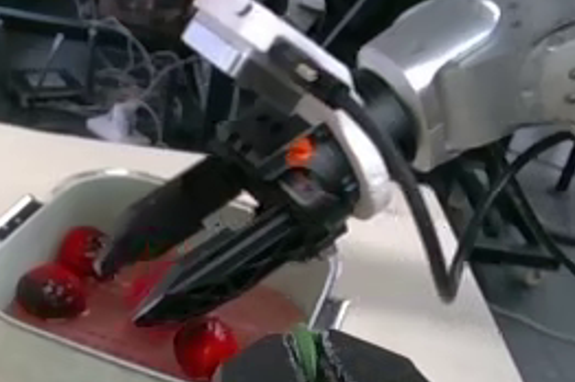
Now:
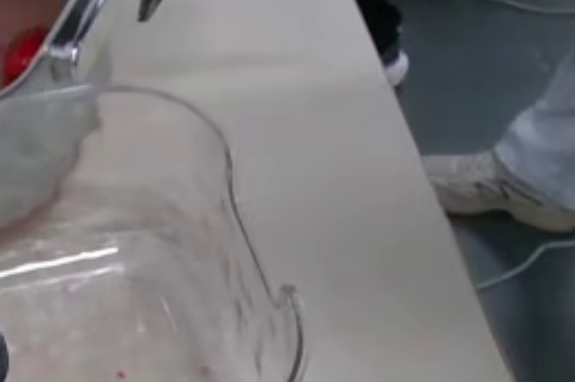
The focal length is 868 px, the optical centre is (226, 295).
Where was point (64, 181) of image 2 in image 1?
out of view
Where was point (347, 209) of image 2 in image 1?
out of view
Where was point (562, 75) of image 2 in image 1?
out of view
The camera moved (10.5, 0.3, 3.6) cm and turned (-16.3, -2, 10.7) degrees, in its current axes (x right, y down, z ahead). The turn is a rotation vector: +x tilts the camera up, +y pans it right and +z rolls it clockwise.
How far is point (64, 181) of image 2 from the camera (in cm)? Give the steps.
In image 1: out of view, so can't triangulate
Depth by eye ~ 35.6 cm
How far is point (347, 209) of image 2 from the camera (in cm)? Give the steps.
In image 1: out of view, so can't triangulate
Depth by eye ~ 36.8 cm
